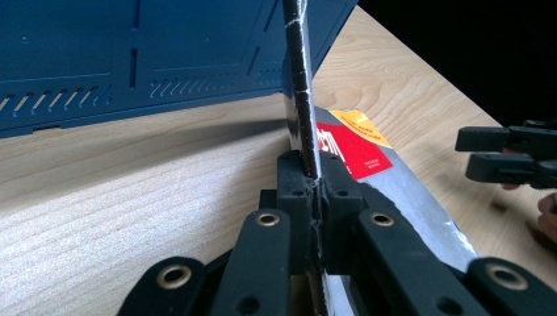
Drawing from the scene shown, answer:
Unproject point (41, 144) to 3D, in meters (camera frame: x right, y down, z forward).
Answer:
(-0.119, -0.007, 0.142)

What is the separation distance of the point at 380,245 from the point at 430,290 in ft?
0.046

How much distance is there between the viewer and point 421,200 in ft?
0.726

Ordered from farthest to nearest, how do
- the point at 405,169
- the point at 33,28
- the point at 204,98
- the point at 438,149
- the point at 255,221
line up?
the point at 438,149 > the point at 405,169 > the point at 204,98 > the point at 33,28 > the point at 255,221

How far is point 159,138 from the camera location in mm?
174

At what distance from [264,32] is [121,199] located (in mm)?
133

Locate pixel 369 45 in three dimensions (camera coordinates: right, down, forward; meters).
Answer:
(0.145, -0.180, 0.454)

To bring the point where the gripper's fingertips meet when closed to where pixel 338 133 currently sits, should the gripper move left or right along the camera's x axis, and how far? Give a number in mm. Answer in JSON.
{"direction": "right", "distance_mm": 38}

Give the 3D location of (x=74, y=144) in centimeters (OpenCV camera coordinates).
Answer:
(-10.8, -0.8, 14.9)

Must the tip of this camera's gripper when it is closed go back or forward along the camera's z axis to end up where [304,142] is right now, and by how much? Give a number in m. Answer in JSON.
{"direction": "back", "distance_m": 0.022}

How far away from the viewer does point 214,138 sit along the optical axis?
7.58 inches

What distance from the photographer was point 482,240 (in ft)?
0.795

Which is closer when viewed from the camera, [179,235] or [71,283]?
[71,283]

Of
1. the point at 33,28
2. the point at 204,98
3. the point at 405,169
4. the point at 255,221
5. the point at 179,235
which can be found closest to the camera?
the point at 255,221

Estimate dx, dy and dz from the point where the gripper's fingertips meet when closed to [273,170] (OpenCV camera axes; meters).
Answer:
(-0.013, 0.001, 0.083)

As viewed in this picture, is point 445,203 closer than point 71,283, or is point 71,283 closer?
point 71,283

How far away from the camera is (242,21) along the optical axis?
0.170 meters

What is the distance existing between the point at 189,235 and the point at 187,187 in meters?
0.029

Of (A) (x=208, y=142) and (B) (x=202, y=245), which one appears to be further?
(A) (x=208, y=142)

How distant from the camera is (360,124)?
10.09 inches

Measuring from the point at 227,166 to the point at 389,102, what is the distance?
0.800 feet

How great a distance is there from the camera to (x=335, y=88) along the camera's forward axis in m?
0.310

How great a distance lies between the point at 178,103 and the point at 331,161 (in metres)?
0.123

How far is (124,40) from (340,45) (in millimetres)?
330

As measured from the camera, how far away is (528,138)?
0.828 feet

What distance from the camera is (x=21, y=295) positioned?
0.344ft

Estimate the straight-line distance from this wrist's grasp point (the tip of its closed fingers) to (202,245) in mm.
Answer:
67
